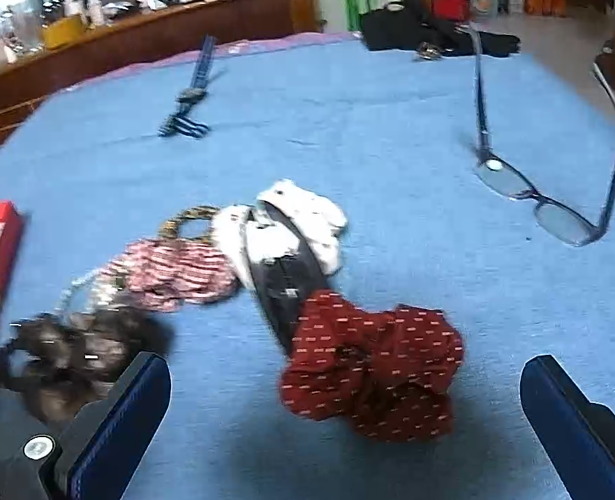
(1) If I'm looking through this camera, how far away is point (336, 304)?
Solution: The camera is 8.5 in from point (336, 304).
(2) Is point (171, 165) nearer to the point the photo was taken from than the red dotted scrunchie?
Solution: nope
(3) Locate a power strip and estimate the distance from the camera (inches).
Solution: I'd need a view that shows the power strip, and this one doesn't.
